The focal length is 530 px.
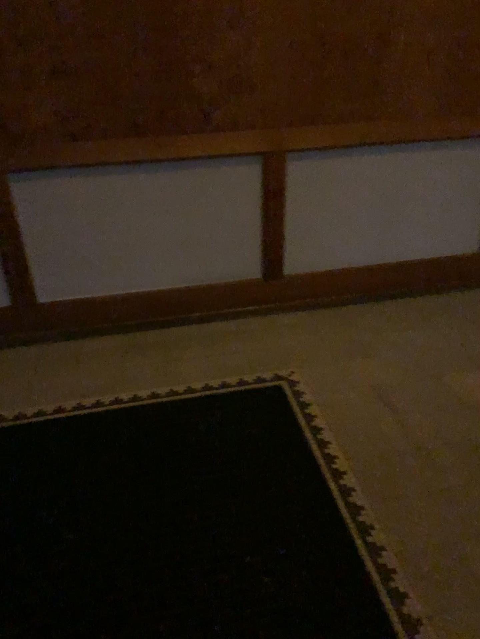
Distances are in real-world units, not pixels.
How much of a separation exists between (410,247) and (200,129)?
1330 millimetres

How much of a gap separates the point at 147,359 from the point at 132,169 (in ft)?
2.94

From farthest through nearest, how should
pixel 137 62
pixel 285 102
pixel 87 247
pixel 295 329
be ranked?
pixel 295 329
pixel 87 247
pixel 285 102
pixel 137 62

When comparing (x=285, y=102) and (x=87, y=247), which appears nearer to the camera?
(x=285, y=102)

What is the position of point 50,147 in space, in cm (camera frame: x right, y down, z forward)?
(-82, -72, 232)

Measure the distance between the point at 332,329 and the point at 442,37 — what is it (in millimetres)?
1450

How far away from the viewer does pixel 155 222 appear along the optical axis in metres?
2.61

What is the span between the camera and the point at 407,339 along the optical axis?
2.69 meters

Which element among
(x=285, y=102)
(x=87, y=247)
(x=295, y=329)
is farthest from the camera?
(x=295, y=329)

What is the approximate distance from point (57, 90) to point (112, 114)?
24 centimetres

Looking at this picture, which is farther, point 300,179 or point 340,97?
point 300,179

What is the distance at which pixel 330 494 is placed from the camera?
6.03 feet

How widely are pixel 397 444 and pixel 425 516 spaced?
0.34 meters

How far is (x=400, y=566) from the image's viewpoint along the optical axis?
159 centimetres

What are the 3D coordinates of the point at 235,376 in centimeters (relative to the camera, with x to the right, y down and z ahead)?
(-2, 29, 244)

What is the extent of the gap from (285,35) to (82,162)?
104 centimetres

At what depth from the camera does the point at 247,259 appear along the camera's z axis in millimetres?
2805

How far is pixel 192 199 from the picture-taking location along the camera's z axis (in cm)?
259

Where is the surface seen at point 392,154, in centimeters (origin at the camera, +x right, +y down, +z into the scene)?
(77, -79, 267)

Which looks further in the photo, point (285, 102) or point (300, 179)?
point (300, 179)

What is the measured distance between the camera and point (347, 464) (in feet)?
6.43

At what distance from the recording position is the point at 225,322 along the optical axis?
2869 mm

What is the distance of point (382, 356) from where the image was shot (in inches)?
101
